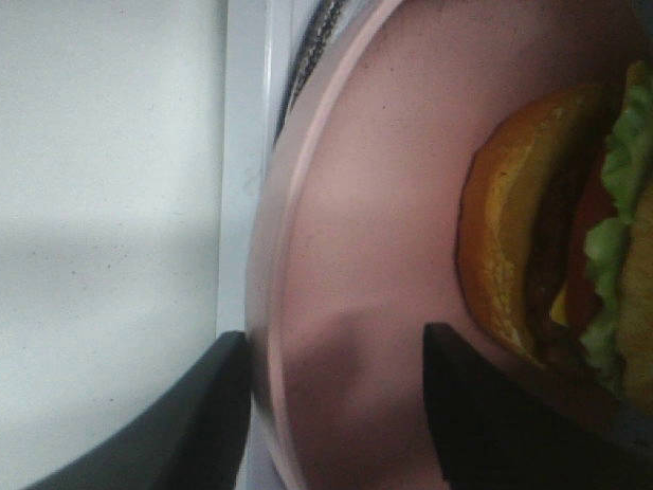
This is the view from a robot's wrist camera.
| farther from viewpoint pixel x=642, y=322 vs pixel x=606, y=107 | Pixel x=606, y=107. |
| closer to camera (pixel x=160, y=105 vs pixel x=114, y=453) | Pixel x=114, y=453. |
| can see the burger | Yes. |
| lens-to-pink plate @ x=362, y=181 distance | 14.9 cm. |
